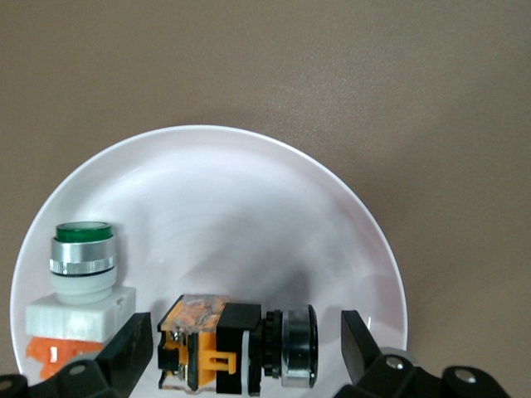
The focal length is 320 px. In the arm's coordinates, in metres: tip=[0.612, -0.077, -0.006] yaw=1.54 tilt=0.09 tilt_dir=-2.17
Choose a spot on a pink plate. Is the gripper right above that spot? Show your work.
Pink plate: pixel (248, 208)
Spot straight below the gripper: (246, 317)
Offset right in the picture ≈ 0.002 m
Offset up in the picture ≈ 0.056 m
Picture right, in the arm's axes = (cos(yaw), sin(yaw)) = (cos(1.54), sin(1.54)) = (0.031, 1.000)
Picture up, in the arm's axes = (-sin(yaw), cos(yaw)) = (-1.000, 0.031)
Move = offset right × picture right + offset up × picture up = 0.002 × (0.031, 1.000) + 0.056 × (-1.000, 0.031) = (-0.056, 0.004) m
Goal = tip + move = (0.612, -0.077) + (-0.056, 0.004) = (0.556, -0.073) m
Length of the move = √((-0.056)² + 0.004²) = 0.056 m
Lined up (within 0.02 m)? 0.056 ≥ 0.02, so no
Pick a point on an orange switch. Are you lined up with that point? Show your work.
Orange switch: pixel (236, 343)
Spot straight below the gripper: (246, 317)
Offset right in the picture ≈ 0.000 m
Offset up in the picture ≈ 0.003 m
Picture right, in the arm's axes = (cos(yaw), sin(yaw)) = (cos(1.54), sin(1.54)) = (0.031, 1.000)
Picture up, in the arm's axes = (-sin(yaw), cos(yaw)) = (-1.000, 0.031)
Move = offset right × picture right + offset up × picture up = 0.000 × (0.031, 1.000) + 0.003 × (-1.000, 0.031) = (-0.003, 0.000) m
Goal = tip + move = (0.612, -0.077) + (-0.003, 0.000) = (0.609, -0.077) m
Length of the move = √((-0.003)² + 0.000²) = 0.003 m
Lined up (within 0.02 m)? 0.003 < 0.02, so yes
